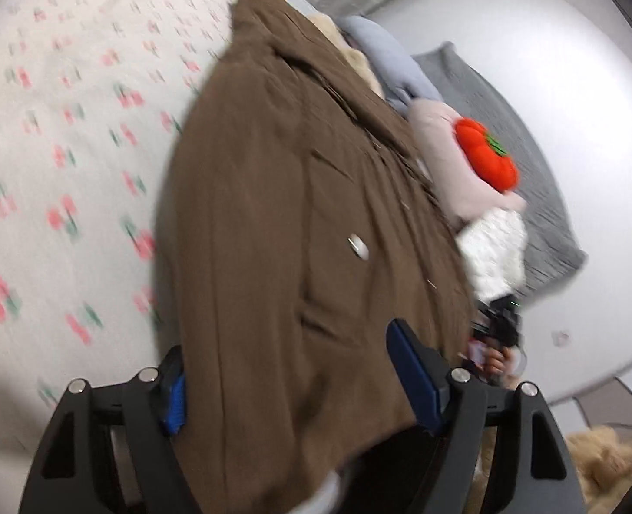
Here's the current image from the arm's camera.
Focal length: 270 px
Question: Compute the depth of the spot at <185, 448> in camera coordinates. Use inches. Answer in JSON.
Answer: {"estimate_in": 2.6}

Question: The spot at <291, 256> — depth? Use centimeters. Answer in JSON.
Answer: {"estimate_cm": 13.9}

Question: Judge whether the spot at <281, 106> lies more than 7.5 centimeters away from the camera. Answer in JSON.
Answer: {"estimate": true}

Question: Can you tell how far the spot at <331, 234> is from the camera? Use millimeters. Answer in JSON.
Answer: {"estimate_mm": 174}

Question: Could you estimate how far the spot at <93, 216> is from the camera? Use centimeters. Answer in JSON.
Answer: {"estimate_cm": 7.2}

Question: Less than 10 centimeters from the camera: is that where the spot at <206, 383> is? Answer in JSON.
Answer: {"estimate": true}

